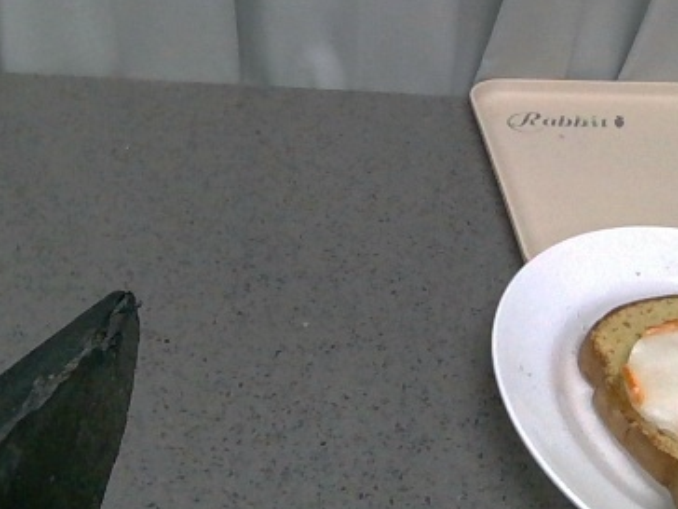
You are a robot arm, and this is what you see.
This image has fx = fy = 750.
For a student exercise: find the displacement, in the gripper frame, from the fingertips to the plate seen at (559, 360).
Answer: 8.6 cm to the right, 20.3 cm down, 20.5 cm forward
